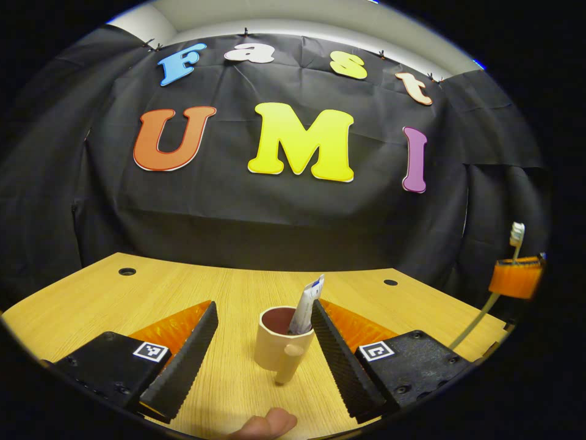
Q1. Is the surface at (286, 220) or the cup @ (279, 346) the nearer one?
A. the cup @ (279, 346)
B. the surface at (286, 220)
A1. A

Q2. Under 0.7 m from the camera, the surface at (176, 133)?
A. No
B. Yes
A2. B

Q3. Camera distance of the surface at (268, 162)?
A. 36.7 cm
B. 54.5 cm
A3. B

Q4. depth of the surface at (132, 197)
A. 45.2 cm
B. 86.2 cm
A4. A

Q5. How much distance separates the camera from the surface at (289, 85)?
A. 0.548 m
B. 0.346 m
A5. A

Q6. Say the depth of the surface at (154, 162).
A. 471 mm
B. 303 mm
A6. A

